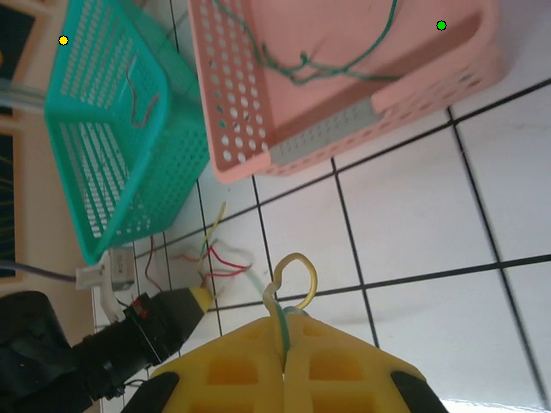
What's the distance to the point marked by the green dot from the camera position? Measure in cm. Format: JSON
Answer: {"answer_cm": 23.9}
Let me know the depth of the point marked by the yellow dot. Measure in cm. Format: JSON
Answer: {"answer_cm": 50.6}
